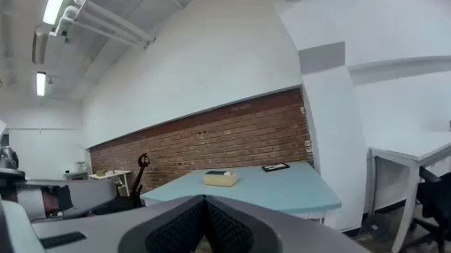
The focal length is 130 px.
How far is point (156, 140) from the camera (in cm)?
197.5
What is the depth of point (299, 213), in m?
0.446
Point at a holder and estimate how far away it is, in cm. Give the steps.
Position in the image: (221, 179)
Endpoints: (203, 178), (237, 178)
Span in pixels = 237 - 203 = 34 px
True span: about 25.5 cm
Depth = focal length * true span / span in pixels = 130 * 25.5 / 34 = 97.5 cm
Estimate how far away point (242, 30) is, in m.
1.205
